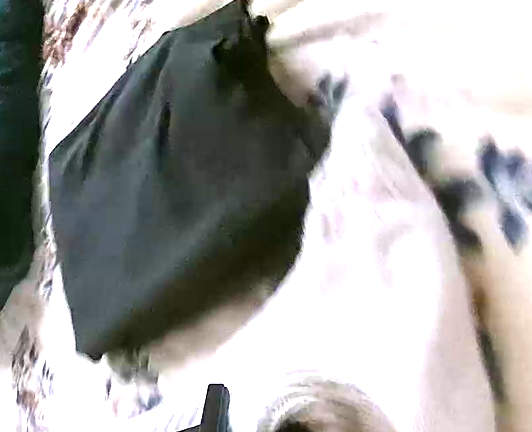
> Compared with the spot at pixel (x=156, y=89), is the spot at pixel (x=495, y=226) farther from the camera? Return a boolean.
false
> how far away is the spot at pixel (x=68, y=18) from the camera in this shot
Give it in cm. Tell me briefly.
Approximately 67.4 cm.
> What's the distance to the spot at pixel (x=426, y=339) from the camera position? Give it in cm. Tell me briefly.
Maybe 16.9 cm.
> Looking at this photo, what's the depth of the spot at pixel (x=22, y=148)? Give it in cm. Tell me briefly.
The depth is 65.8 cm.
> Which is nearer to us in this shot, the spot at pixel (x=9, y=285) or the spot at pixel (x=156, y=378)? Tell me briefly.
The nearer one is the spot at pixel (x=156, y=378).
